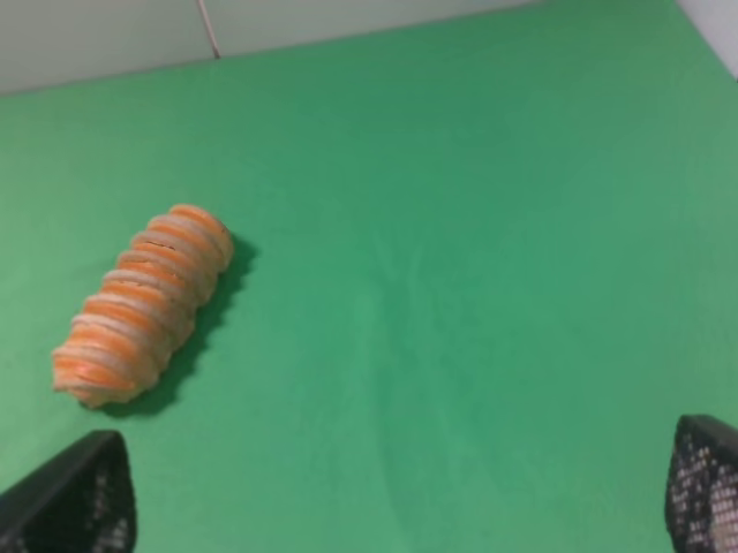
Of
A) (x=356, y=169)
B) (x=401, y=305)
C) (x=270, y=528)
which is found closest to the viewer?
(x=270, y=528)

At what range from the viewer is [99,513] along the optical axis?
0.368 feet

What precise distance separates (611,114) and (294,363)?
32.0 cm

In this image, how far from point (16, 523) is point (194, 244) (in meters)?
0.364

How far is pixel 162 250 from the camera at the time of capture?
43.5 cm

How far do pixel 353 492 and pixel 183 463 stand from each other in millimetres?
99

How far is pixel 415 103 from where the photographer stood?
589mm

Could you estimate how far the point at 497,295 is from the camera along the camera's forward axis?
0.453m

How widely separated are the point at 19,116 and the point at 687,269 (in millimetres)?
561

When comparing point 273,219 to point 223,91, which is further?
point 223,91

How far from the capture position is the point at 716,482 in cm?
10.9

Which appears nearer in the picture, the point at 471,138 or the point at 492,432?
the point at 492,432

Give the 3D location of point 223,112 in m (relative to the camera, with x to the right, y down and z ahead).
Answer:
(-0.128, -0.143, 0.608)

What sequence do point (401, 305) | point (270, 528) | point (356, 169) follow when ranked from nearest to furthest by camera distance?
point (270, 528)
point (401, 305)
point (356, 169)

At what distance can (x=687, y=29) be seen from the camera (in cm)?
62.0

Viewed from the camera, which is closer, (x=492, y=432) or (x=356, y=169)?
(x=492, y=432)

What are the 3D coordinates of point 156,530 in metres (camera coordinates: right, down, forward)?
(-0.115, 0.135, 0.378)

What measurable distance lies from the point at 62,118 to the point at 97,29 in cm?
8.3

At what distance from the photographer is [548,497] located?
0.367 m

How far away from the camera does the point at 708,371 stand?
1.323 ft

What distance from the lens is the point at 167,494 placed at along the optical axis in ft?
1.280

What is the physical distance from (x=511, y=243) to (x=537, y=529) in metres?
0.194

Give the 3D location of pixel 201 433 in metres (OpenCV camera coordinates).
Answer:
(-0.099, 0.091, 0.412)
